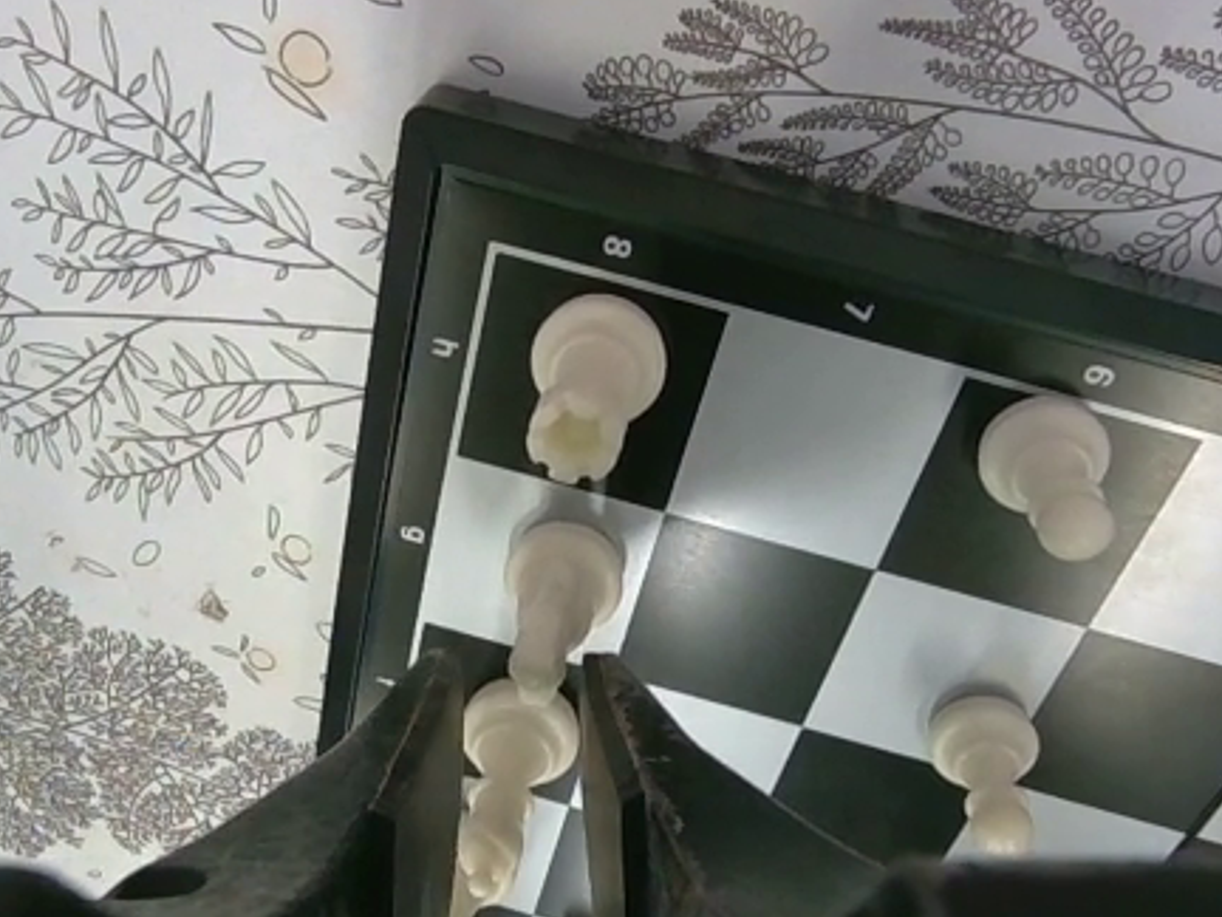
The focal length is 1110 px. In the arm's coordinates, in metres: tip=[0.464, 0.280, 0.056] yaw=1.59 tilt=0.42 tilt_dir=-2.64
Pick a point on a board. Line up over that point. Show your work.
Board: pixel (1214, 675)
Spot straight below the gripper: (519, 664)
Offset right in the picture ≈ 0.097 m
Offset up in the picture ≈ -0.006 m
Picture right, in the arm's axes = (cos(yaw), sin(yaw)) = (cos(1.59), sin(1.59)) = (-0.019, 1.000)
Picture up, in the arm's axes = (-sin(yaw), cos(yaw)) = (-1.000, -0.019)
Move = offset right * picture right + offset up * picture up = 0.097 * (-0.019, 1.000) + (-0.006) * (-1.000, -0.019) = (0.004, 0.097) m
Target = tip + move = (0.464, 0.280) + (0.004, 0.097) = (0.468, 0.377) m
Distance to move = sqrt(0.004^2 + 0.097^2) = 0.097 m
Lined up before moving (within 0.02 m)? 0.097 >= 0.02, so no
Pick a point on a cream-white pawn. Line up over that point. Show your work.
Cream-white pawn: pixel (1045, 448)
Spot straight below the gripper: (519, 664)
Offset right in the picture ≈ 0.065 m
Offset up in the picture ≈ 0.032 m
Picture right, in the arm's axes = (cos(yaw), sin(yaw)) = (cos(1.59), sin(1.59)) = (-0.019, 1.000)
Picture up, in the arm's axes = (-sin(yaw), cos(yaw)) = (-1.000, -0.019)
Move = offset right * picture right + offset up * picture up = 0.065 * (-0.019, 1.000) + 0.032 * (-1.000, -0.019) = (-0.033, 0.064) m
Target = tip + move = (0.464, 0.280) + (-0.033, 0.064) = (0.431, 0.344) m
Distance to move = sqrt((-0.033)^2 + 0.064^2) = 0.072 m
Lined up before moving (within 0.02 m)? 0.072 >= 0.02, so no
